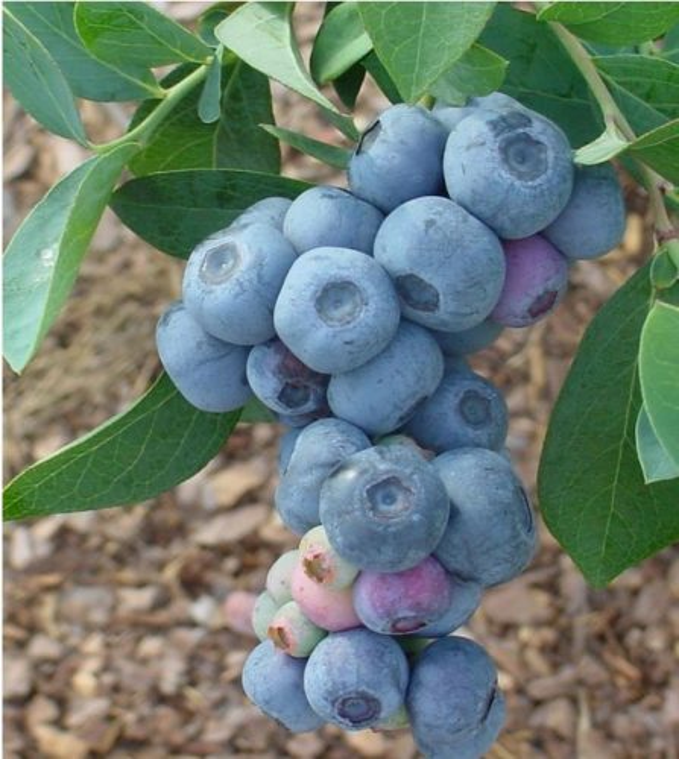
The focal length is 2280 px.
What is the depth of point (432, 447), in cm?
27.7
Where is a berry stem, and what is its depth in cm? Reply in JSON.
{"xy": [617, 125], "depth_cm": 29.4}
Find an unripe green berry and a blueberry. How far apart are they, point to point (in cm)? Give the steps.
Unripe green berry: at (325, 560), depth ~ 26.8 cm
Blueberry: at (441, 263), depth ~ 26.8 cm
Gap in the image plane ~ 3.8 cm
Depth gap = 26.8 - 26.8 = 0.0 cm
Straight-line distance = sqrt(gap in the image plane**2 + depth gap**2) = sqrt(3.8**2 + 0.0**2) = 3.8 cm
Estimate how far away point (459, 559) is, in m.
0.267
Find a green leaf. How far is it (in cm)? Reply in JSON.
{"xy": [193, 204], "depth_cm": 31.0}
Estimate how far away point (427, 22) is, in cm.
26.7
